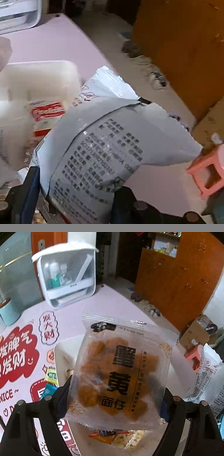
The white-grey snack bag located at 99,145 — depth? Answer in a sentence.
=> I'd say 9.4 cm.
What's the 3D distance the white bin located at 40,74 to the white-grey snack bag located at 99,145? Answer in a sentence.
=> My estimate is 25.2 cm.
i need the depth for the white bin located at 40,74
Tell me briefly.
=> 29.9 cm or so.
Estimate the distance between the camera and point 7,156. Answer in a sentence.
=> The camera is 22.4 cm from point 7,156.
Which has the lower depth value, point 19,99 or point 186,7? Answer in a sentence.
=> I'd say point 19,99.
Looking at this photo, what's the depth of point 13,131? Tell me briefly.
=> Roughly 26.0 cm from the viewpoint.
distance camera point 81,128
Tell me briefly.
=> Close to 10.0 cm.
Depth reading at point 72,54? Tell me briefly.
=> Approximately 47.8 cm.
